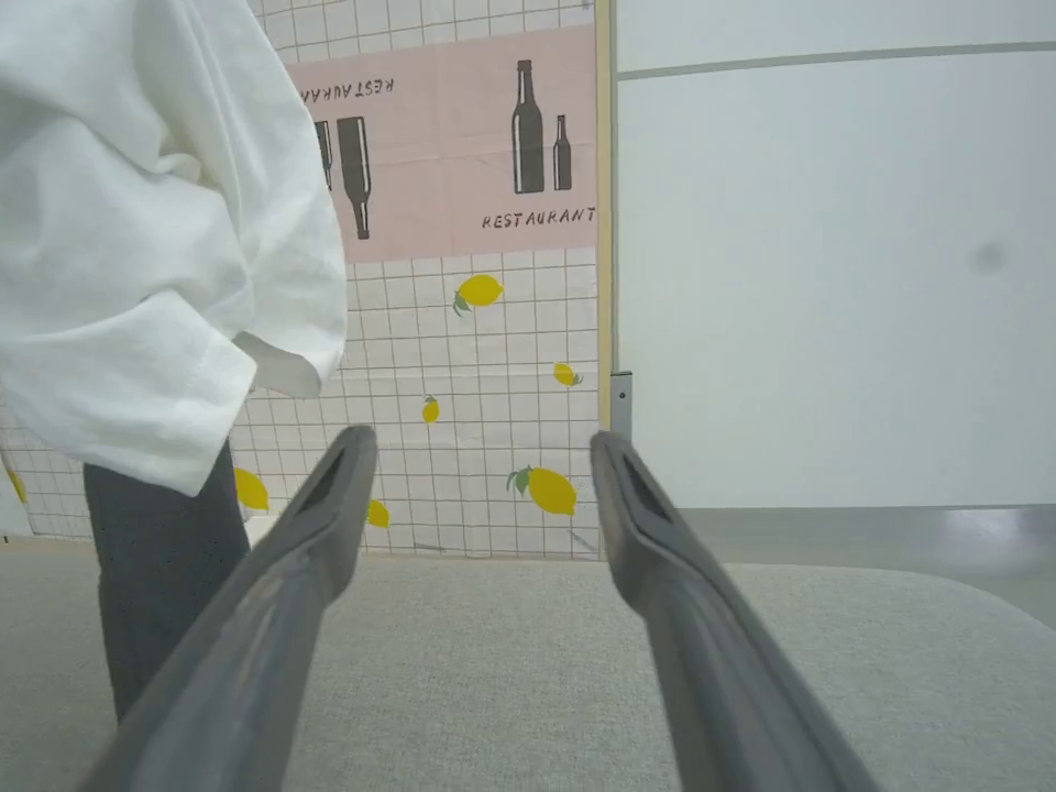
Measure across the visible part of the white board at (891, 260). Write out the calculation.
Actual size ≈ 83.6 cm
Edge pixels: (890, 60), (894, 505)
Size in pixels = sqrt((894 - 890)^2 + (505 - 60)^2) = 445 px
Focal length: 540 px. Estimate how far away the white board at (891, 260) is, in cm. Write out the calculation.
Distance from the camera = focal length * actual size / size in pixels = 540 * 83.6 / 445 = 101.4 cm
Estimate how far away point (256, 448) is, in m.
1.083
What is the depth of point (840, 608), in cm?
38.8
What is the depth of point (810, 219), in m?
0.980
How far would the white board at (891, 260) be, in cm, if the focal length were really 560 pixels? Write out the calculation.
Distance from the camera = focal length * actual size / size in pixels = 560 * 83.6 / 445 = 105.2 cm
